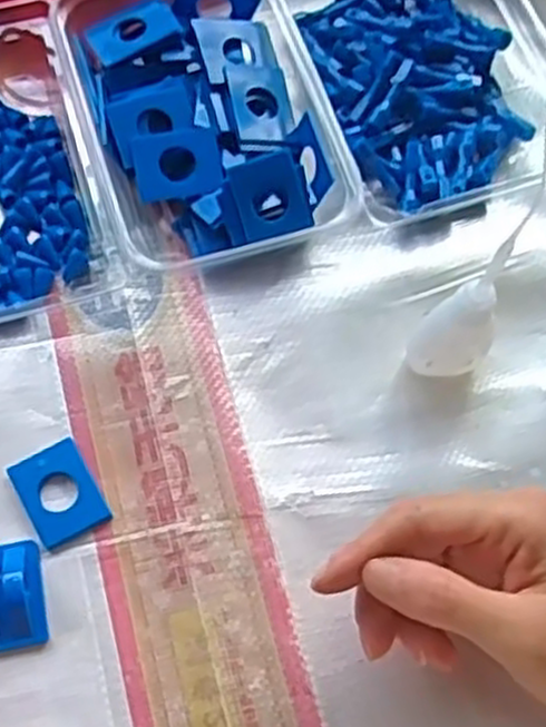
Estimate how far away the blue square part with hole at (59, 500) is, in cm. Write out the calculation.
Edges: (36, 452), (81, 537)
Physical size ≈ 4.2 cm
Apparent size = √((81 - 36)² + (537 - 452)²) = 96 px
Focal length ≈ 870 px
Depth = focal length · physical size / apparent size = 870 · 4.2 / 96 = 38.1 cm
